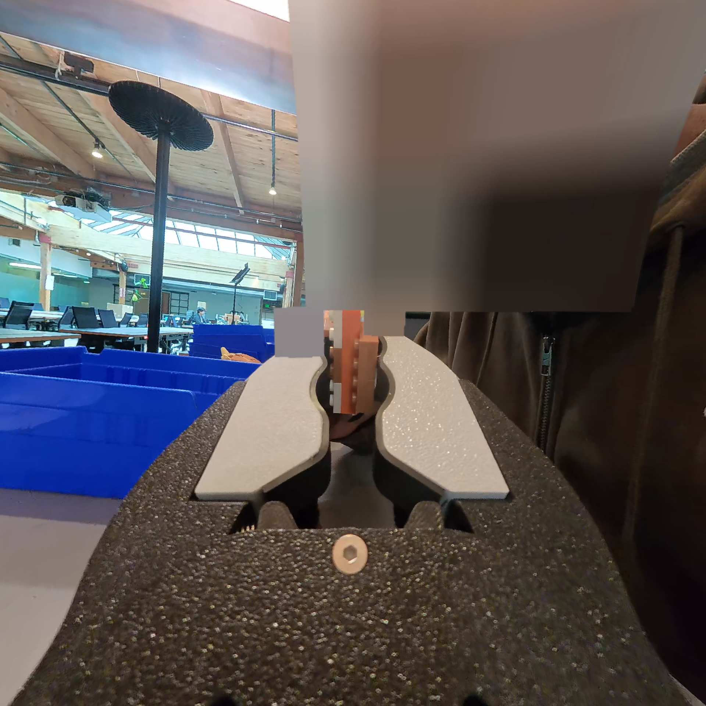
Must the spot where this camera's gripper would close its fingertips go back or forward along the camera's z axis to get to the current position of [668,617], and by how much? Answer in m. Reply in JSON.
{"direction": "forward", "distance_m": 0.018}

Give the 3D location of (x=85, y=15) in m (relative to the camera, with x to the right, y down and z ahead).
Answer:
(-1.467, -1.851, 1.627)

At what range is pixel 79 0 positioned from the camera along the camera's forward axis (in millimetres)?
1610

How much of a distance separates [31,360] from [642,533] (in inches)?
24.27

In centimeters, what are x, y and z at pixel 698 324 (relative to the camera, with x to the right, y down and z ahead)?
(19.2, -1.6, 16.4)

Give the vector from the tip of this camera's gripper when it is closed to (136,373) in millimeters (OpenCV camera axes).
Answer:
(-319, 39, 295)

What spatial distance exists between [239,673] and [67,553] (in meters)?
0.248

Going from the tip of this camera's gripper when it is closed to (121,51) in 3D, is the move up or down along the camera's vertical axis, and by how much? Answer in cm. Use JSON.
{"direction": "up", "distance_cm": 174.7}

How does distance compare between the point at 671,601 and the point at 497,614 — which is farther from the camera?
the point at 671,601

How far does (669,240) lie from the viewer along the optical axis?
17.5 centimetres

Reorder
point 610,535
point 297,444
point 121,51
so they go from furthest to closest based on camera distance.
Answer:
point 121,51 > point 610,535 > point 297,444

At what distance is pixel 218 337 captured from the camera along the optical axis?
0.914 meters

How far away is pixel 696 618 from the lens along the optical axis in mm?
153

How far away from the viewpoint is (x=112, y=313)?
4493mm

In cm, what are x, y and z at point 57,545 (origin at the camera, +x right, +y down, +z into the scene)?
(-19.9, 13.0, 19.9)

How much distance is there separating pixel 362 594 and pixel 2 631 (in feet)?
0.726

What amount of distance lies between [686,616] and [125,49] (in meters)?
2.888

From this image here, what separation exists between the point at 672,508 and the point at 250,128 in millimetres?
4289

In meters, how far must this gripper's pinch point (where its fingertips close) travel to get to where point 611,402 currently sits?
0.189

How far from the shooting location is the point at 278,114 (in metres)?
3.418

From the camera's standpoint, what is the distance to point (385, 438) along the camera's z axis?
0.075 m

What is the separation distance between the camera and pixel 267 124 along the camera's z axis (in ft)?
11.798

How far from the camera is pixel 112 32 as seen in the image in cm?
167.7

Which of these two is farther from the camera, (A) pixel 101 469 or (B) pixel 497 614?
(A) pixel 101 469

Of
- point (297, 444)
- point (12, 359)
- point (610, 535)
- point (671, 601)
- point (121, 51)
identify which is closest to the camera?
point (297, 444)

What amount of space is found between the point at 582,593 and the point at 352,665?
0.039 meters

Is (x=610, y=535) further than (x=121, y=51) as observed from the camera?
No
